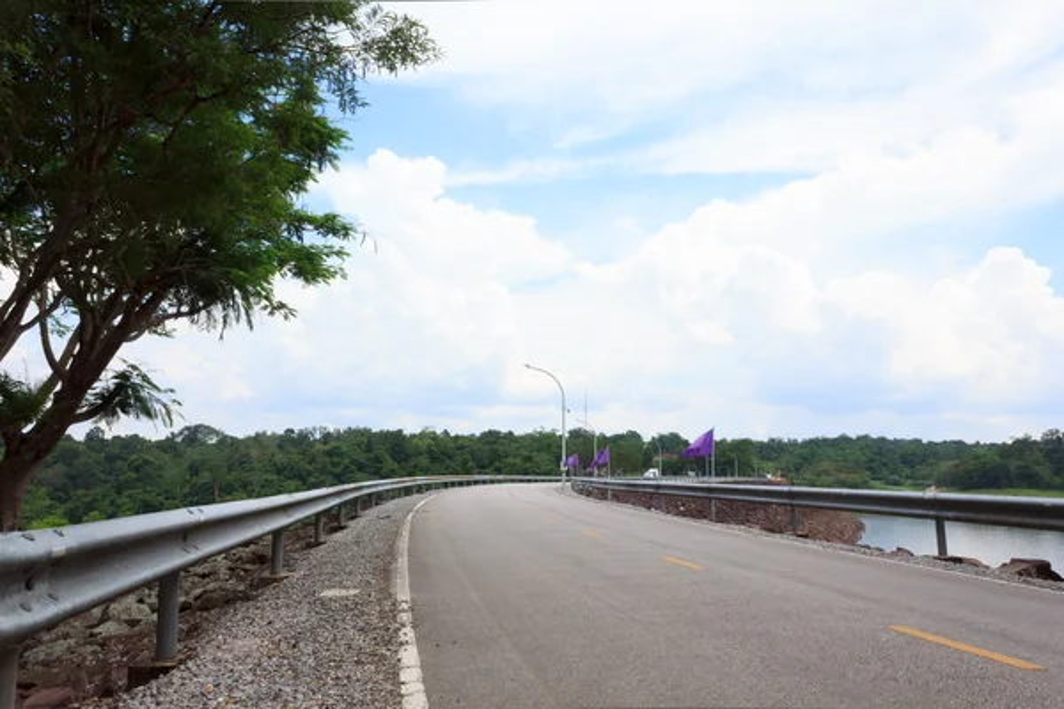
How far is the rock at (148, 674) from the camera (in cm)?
567.4
